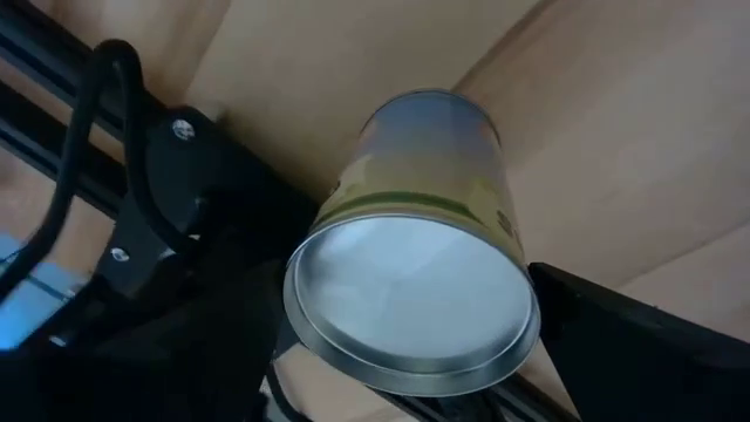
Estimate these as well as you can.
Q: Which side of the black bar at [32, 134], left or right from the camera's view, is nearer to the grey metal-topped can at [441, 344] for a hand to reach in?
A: Right.
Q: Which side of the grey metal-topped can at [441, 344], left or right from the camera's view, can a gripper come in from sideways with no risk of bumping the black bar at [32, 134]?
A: Right.
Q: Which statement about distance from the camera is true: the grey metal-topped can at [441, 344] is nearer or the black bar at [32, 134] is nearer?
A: The grey metal-topped can is nearer.
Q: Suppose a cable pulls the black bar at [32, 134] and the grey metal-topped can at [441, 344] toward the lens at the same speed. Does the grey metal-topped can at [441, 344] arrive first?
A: Yes.
